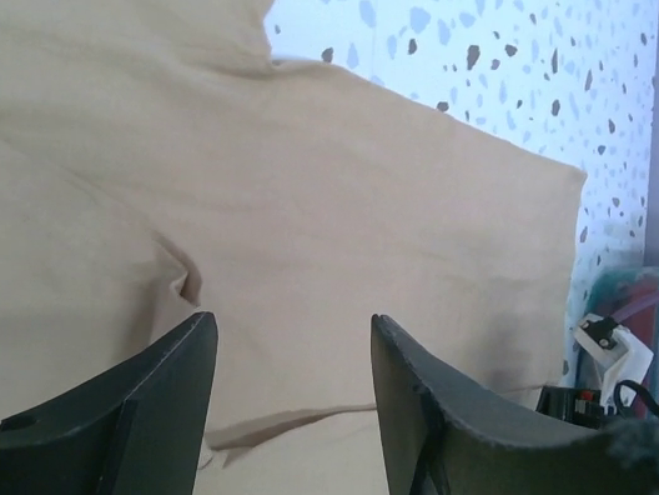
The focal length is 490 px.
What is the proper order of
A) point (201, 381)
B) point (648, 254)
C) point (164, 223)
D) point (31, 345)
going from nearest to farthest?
1. point (201, 381)
2. point (31, 345)
3. point (164, 223)
4. point (648, 254)

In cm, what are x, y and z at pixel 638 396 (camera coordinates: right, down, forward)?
(24.8, 12.0, 39.3)

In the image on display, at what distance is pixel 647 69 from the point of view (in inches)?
24.81

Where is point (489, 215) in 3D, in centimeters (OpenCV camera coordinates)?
(13.9, -2.8, 42.4)

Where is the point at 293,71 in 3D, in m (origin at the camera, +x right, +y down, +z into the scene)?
(-0.022, -0.106, 0.291)

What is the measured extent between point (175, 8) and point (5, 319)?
0.557 feet

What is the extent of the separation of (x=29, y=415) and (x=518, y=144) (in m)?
0.451

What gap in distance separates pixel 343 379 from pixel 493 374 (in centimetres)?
17.9

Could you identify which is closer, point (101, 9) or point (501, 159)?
point (101, 9)

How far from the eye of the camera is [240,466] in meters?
0.280

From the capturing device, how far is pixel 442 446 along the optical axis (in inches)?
2.76

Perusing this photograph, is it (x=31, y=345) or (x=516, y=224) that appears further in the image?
(x=516, y=224)

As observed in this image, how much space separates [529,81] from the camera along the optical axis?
0.457 m

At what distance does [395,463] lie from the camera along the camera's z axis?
0.356ft

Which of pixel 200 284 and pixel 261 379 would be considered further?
pixel 261 379

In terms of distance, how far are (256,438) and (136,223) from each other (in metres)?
0.143

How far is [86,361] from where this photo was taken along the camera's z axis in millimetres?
226

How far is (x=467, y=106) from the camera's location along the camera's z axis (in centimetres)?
39.9

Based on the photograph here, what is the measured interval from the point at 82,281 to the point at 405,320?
0.732ft

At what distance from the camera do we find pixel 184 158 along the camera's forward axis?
0.251 meters

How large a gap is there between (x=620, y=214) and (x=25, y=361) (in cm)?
63.1

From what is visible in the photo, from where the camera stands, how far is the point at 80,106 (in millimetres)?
219

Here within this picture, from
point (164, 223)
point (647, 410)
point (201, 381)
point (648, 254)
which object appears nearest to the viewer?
point (201, 381)
